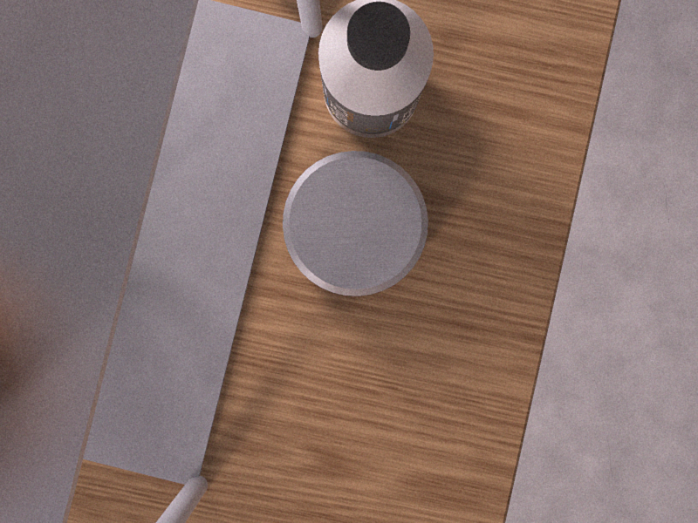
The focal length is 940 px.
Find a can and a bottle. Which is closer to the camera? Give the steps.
Can: at (355, 223), depth ≈ 54.5 cm
Bottle: at (374, 65), depth ≈ 44.5 cm
Depths: 44.5 < 54.5
Closer: bottle
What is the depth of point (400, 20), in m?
0.44
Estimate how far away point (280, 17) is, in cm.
57.6
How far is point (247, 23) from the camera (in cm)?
57.6
